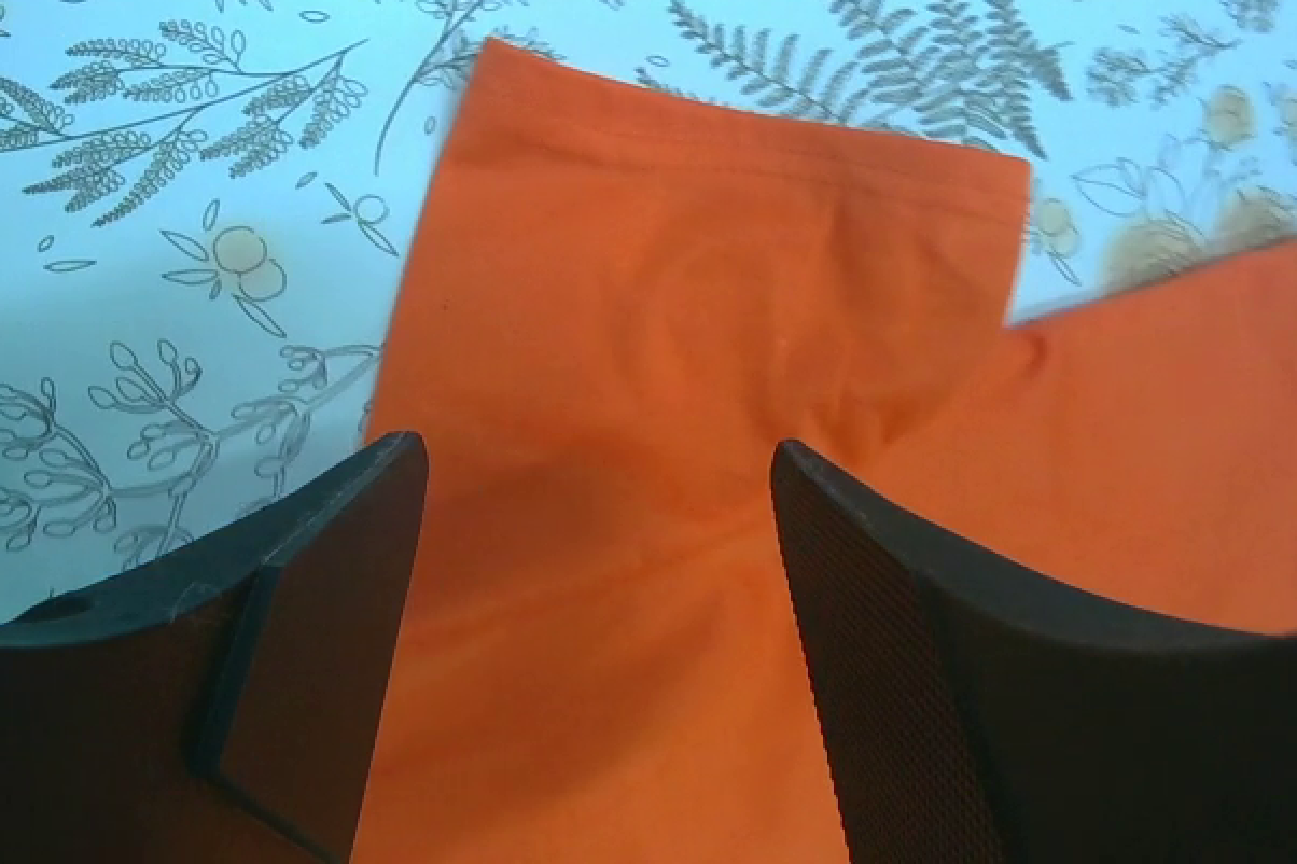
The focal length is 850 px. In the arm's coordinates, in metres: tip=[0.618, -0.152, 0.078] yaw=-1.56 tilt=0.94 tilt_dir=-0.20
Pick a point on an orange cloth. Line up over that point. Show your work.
Orange cloth: at (656, 287)
Spot straight below the gripper: (536, 439)
Offset right in the image ≈ 0.029 m
Offset up in the image ≈ 0.036 m
Image right, in the arm's axes = (cos(yaw), sin(yaw)) = (cos(-1.56), sin(-1.56)) = (0.011, -1.000)
Image up, in the arm's axes = (-sin(yaw), cos(yaw)) = (1.000, 0.011)
Move = offset right * image right + offset up * image up = 0.029 * (0.011, -1.000) + 0.036 * (1.000, 0.011) = (0.036, -0.029) m
Goal = tip + move = (0.618, -0.152) + (0.036, -0.029) = (0.654, -0.181) m
Distance to move = sqrt(0.036^2 + (-0.029)^2) = 0.046 m
Lined up to begin with (within 0.02 m)? 0.046 >= 0.02, so no
